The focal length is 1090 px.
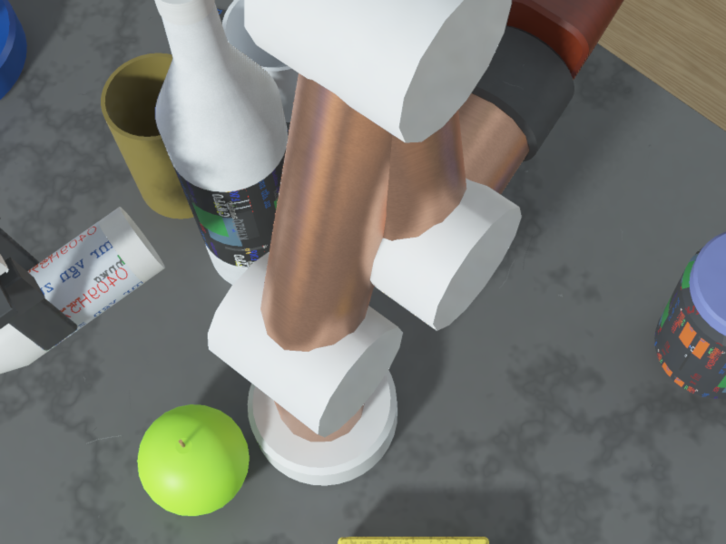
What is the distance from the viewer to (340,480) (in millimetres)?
735

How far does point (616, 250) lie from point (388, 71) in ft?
1.400

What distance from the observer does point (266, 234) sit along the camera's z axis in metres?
0.734

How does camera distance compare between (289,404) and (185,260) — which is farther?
(185,260)

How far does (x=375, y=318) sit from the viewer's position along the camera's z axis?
612 mm

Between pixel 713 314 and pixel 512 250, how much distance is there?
0.187 metres

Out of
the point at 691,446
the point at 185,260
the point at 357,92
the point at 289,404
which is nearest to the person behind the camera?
the point at 357,92

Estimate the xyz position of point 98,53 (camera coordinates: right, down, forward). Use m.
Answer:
(-0.220, -0.182, 0.908)

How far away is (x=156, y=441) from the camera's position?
698 millimetres

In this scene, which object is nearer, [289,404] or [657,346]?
[289,404]

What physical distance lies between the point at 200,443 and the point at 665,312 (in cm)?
32.2

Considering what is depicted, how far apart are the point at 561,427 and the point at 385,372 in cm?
16.5

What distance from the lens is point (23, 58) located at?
0.899 metres

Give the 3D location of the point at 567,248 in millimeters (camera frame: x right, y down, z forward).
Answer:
(152, -17, 811)

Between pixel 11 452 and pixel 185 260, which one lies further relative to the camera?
pixel 185 260

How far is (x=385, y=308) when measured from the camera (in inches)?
31.40

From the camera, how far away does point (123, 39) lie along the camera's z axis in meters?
0.913

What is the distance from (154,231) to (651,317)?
0.375 m

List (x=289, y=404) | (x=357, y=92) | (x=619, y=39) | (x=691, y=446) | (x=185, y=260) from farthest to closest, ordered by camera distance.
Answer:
(x=619, y=39)
(x=185, y=260)
(x=691, y=446)
(x=289, y=404)
(x=357, y=92)

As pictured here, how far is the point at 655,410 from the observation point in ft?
2.478

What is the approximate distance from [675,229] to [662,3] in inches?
47.67

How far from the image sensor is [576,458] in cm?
74.4

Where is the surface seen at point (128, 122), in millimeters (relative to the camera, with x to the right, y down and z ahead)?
(-172, -110, 803)
